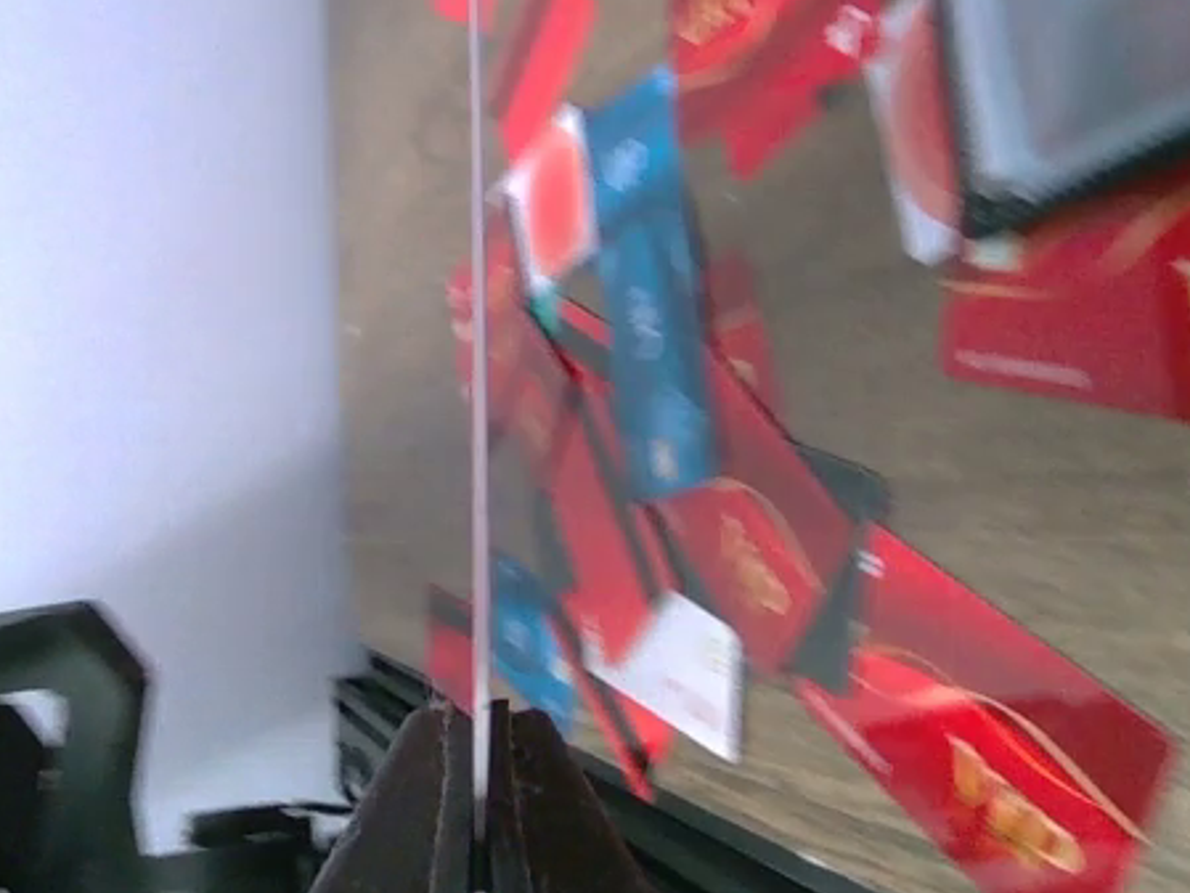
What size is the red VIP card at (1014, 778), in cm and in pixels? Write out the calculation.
Physical size ~ 6.7 cm
Edge pixels: (855, 662), (1131, 863)
Apparent size = sqrt((1131 - 855)**2 + (863 - 662)**2) = 341 px
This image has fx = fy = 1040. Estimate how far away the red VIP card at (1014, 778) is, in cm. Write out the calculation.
Distance = focal length * physical size / apparent size = 1040 * 6.7 / 341 = 20.4 cm
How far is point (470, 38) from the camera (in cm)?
46.8
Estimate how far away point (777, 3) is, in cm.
25.6
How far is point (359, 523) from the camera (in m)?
0.687
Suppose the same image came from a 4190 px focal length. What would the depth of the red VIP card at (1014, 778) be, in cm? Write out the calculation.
Distance = focal length * physical size / apparent size = 4190 * 6.7 / 341 = 82.3 cm
